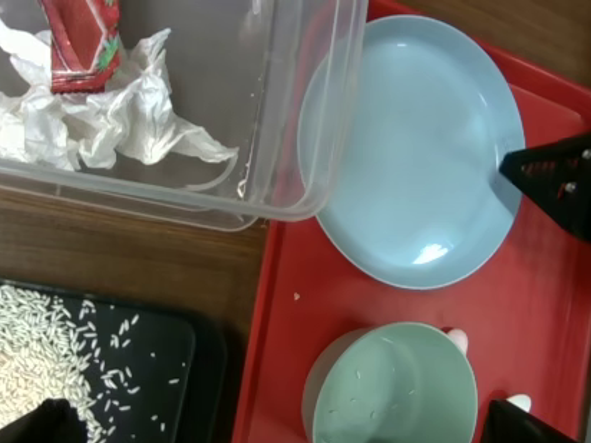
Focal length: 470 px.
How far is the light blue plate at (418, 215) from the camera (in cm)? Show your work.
Physical size ≈ 18.1 cm
Edges: (400, 285), (463, 35)
Apparent size = √((463 − 400)² + (285 − 35)²) = 258 px
Depth = focal length × physical size ÷ apparent size = 470 × 18.1 ÷ 258 = 33.0 cm
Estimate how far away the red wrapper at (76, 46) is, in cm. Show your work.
Physical size ≈ 3.0 cm
Edges: (52, 46), (119, 46)
Apparent size = 119 − 52 = 67 px
Depth = focal length × physical size ÷ apparent size = 470 × 3.0 ÷ 67 = 21.0 cm
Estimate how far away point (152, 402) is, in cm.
27.6
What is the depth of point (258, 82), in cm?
29.3
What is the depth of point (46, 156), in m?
0.21
